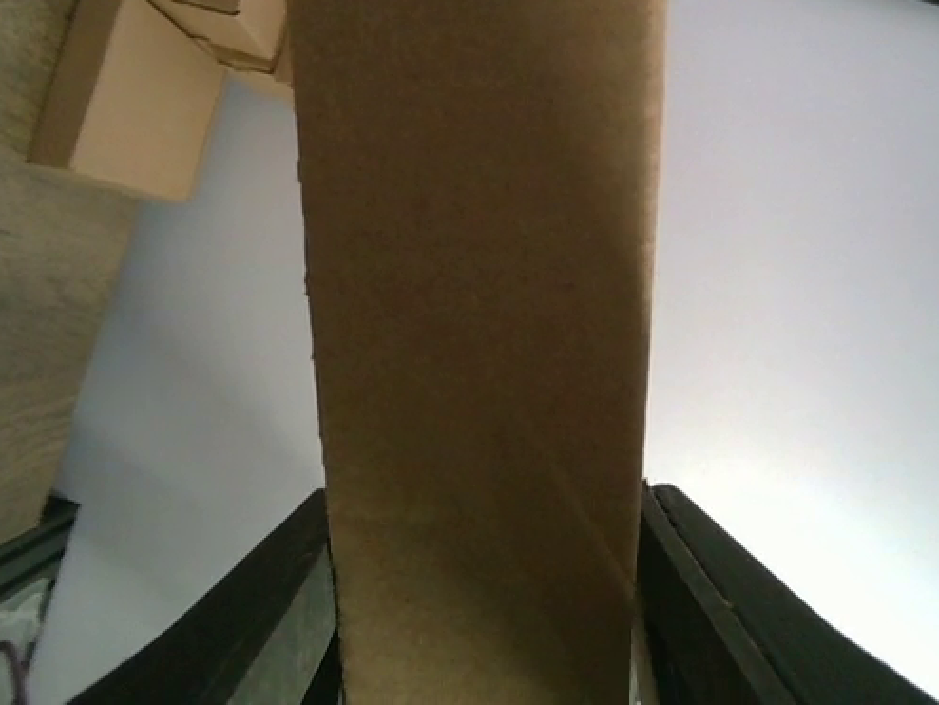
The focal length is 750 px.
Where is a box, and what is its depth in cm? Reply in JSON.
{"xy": [135, 88], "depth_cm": 55.0}
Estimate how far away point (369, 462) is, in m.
0.07
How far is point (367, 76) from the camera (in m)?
0.07
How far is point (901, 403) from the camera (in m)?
0.74
